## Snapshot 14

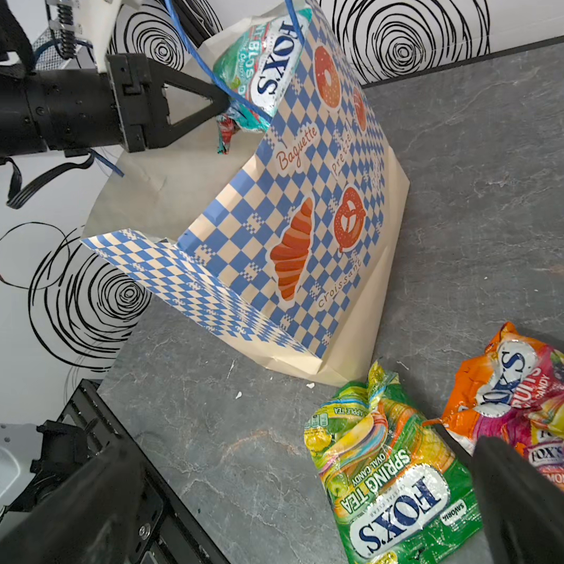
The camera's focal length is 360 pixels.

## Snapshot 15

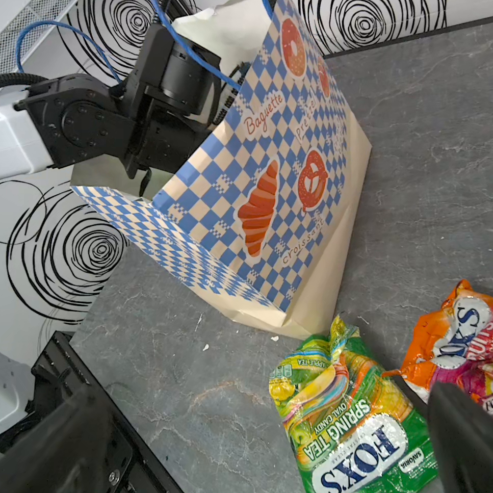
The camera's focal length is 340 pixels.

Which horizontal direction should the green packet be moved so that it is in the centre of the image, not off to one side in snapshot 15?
left
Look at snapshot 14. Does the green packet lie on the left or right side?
right
